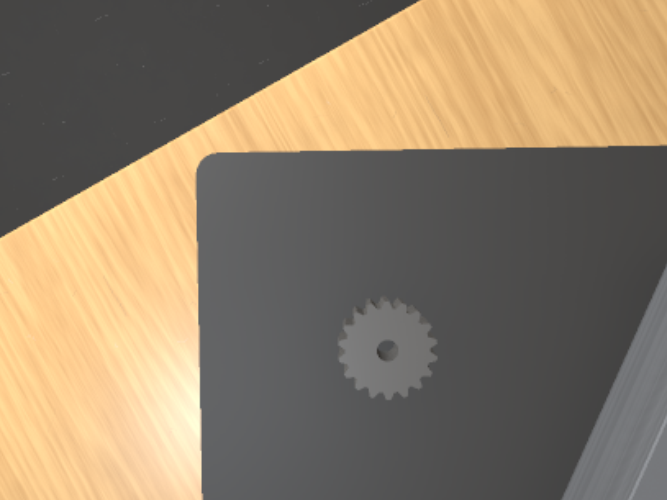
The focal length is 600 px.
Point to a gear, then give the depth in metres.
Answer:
(394,361), 0.294 metres

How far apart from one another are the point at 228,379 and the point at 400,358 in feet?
0.31

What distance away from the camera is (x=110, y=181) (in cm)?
31.8

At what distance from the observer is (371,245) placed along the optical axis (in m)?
0.32

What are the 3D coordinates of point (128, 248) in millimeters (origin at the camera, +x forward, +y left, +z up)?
(319, 110, 1)

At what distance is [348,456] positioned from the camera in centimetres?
32.0

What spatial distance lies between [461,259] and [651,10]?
16.1cm

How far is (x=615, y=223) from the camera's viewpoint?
31.3cm

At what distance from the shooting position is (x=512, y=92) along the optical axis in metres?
0.31

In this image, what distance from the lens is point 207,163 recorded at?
316mm

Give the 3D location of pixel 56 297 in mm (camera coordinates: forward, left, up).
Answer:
(321, 150, -26)

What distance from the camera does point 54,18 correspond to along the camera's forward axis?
3.883ft

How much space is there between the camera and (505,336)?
31.6 cm

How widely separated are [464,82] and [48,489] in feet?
1.03

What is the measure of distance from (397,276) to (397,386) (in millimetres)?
57
